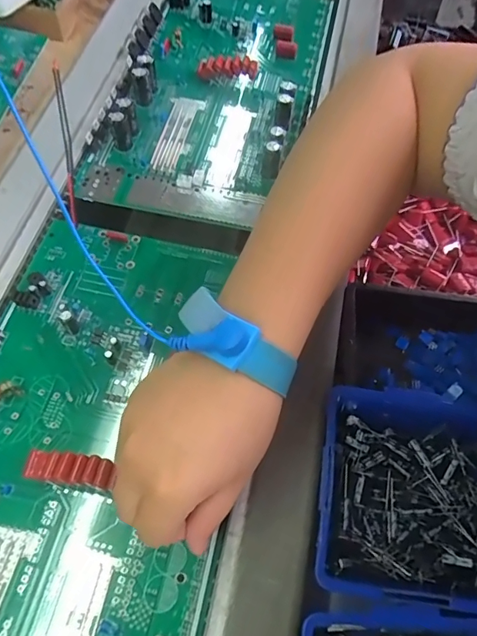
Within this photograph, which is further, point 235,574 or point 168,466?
point 235,574

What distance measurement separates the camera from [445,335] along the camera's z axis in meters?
0.38

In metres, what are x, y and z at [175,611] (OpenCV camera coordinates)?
(-0.035, 0.161, 0.256)

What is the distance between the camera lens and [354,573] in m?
0.27

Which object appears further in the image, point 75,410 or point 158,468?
point 75,410

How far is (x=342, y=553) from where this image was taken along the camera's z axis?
0.918ft

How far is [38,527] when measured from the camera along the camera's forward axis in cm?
27.5

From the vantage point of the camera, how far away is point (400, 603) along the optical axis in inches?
9.78

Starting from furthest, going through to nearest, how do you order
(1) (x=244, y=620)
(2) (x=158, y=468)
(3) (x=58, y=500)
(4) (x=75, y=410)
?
(4) (x=75, y=410) > (3) (x=58, y=500) > (1) (x=244, y=620) > (2) (x=158, y=468)

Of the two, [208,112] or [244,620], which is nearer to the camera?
[244,620]

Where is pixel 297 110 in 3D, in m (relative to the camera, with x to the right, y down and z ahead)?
(0.058, -0.202, 0.464)

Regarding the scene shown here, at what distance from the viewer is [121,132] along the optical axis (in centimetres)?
41.2

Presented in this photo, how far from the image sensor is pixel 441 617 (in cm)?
24.6

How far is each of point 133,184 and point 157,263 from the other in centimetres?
8.6

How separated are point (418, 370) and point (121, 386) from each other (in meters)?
0.23

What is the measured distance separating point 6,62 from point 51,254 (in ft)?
0.69

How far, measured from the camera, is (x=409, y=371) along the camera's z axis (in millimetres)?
367

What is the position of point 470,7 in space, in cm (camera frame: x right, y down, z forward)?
(28.2, -37.6, 57.2)

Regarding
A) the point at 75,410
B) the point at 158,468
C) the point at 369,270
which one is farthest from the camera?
the point at 369,270

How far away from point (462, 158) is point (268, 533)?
230 mm

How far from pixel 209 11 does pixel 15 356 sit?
1.345 ft

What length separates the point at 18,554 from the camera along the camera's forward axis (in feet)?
0.88

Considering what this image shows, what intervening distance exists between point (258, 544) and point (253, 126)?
0.36m
